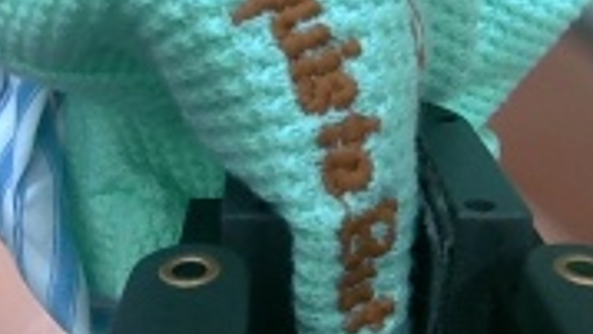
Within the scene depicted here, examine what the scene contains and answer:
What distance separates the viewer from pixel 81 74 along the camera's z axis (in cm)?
8.7

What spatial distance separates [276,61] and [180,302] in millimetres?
26

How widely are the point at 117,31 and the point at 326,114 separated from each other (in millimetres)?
25

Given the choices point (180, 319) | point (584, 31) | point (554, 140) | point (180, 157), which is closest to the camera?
point (180, 319)

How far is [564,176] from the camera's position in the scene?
198mm

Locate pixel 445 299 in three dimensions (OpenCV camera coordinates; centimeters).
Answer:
(1.7, 1.5, 8.0)

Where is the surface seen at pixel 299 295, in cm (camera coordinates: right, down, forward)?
(0.0, 1.5, 8.1)

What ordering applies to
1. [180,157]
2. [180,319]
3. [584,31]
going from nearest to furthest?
[180,319], [180,157], [584,31]

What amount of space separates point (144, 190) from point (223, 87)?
28 mm

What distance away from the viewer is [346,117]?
0.075 m

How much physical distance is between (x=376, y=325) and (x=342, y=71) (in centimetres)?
2.9

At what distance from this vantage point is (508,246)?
0.258 ft

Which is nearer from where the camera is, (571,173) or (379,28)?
(379,28)

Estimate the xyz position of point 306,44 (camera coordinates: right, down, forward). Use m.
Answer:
(0.001, -0.012, 0.073)

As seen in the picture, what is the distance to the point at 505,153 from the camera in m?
0.213

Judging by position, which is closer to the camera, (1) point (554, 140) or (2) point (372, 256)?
(2) point (372, 256)

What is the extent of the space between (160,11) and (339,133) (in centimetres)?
2.2

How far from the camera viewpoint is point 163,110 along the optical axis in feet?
0.298

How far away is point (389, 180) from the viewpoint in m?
0.078

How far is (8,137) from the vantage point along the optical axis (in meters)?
0.100

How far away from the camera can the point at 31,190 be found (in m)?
0.101

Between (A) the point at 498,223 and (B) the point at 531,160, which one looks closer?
(A) the point at 498,223

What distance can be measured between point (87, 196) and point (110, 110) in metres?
0.014
